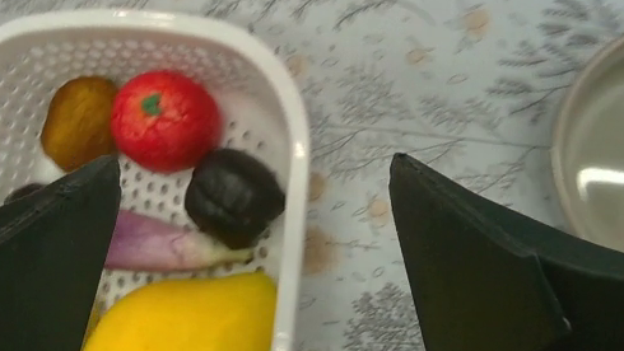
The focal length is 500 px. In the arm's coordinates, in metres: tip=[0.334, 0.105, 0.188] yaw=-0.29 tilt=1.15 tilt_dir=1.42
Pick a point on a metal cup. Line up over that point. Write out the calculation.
Metal cup: at (615, 150)
Where the gripper would land: (311, 191)
Error right in the image ≈ 0.152 m
Error up in the image ≈ 0.023 m
Image right, in the arm's axes = (cos(yaw), sin(yaw)) = (cos(-0.29), sin(-0.29)) = (0.958, -0.286)
Image up, in the arm's axes = (-sin(yaw), cos(yaw)) = (0.286, 0.958)
Move = error right × image right + error up × image up = 0.152 × (0.958, -0.286) + 0.023 × (0.286, 0.958) = (0.152, -0.021) m
Target = tip + move = (0.334, 0.105) + (0.152, -0.021) = (0.486, 0.084) m
Length of the move = √(0.152² + (-0.021)²) = 0.153 m
Lined up to begin with (within 0.02 m)? 0.153 ≥ 0.02, so no
